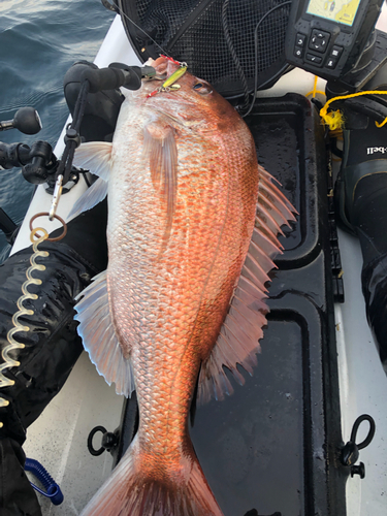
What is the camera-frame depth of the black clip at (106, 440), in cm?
59.3
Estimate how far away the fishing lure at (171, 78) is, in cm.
67.0
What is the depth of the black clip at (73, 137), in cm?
52.7
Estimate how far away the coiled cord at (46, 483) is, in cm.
60.7
